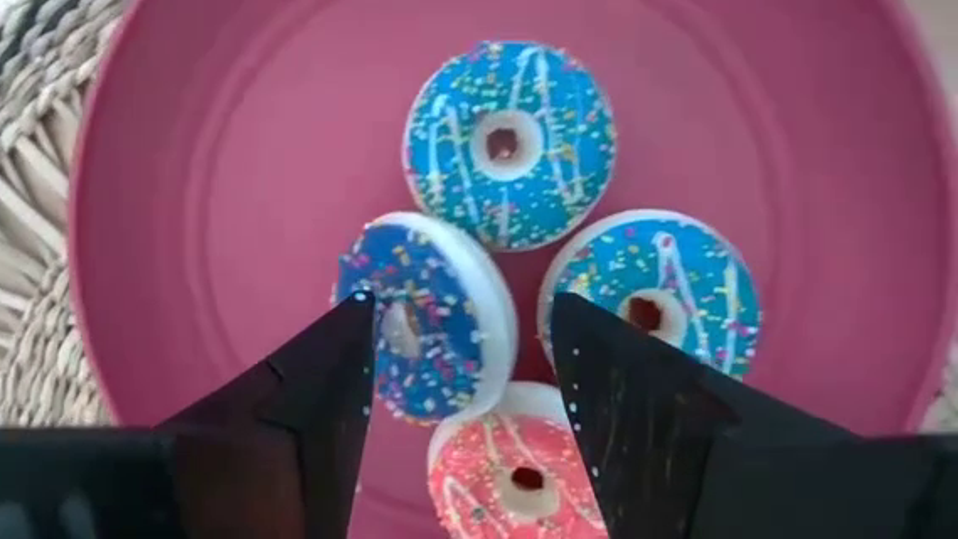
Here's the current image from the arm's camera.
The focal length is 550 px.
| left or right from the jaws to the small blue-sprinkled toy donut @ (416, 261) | left |
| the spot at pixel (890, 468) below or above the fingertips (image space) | below |
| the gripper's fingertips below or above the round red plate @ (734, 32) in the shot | below |
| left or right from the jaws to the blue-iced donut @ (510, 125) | right |
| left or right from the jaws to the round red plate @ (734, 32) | right |
